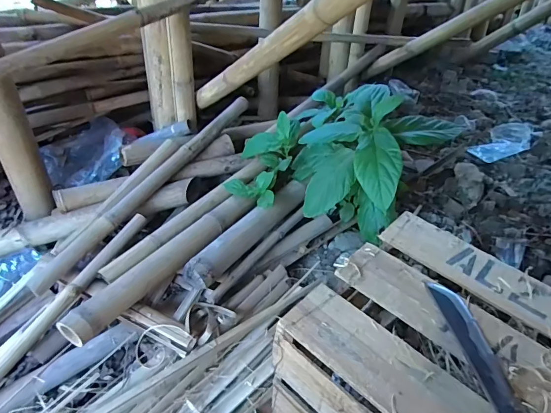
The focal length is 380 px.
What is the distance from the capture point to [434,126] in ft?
3.35

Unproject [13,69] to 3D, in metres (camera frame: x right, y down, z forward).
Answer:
(-0.579, -0.303, 0.846)

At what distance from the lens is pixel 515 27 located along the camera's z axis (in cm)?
201.8

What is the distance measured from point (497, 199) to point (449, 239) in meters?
0.86

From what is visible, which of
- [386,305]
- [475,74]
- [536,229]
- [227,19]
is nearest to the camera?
[386,305]

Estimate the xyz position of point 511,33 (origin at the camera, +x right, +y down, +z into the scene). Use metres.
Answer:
(1.261, -0.924, 2.037)

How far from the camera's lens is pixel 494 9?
1284 mm

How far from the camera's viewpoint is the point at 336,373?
0.46 meters

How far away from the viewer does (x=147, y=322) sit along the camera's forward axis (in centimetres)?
85.9

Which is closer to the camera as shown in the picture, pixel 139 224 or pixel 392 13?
pixel 139 224

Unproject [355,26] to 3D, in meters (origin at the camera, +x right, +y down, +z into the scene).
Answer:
(0.348, -0.778, 1.653)

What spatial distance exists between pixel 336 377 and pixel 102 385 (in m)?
0.61

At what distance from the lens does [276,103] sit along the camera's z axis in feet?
5.52

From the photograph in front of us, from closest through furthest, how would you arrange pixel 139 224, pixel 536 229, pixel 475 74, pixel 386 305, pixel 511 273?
pixel 386 305, pixel 511 273, pixel 139 224, pixel 536 229, pixel 475 74

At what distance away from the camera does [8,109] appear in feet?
3.25

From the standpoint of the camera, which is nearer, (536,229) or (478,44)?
(536,229)

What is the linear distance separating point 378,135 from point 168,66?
699 millimetres

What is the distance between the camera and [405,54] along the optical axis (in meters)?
1.63

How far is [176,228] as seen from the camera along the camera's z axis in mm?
1020

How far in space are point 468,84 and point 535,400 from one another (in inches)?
78.00

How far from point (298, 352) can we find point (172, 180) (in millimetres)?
787

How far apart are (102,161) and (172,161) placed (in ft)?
0.98

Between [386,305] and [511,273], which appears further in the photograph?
[511,273]
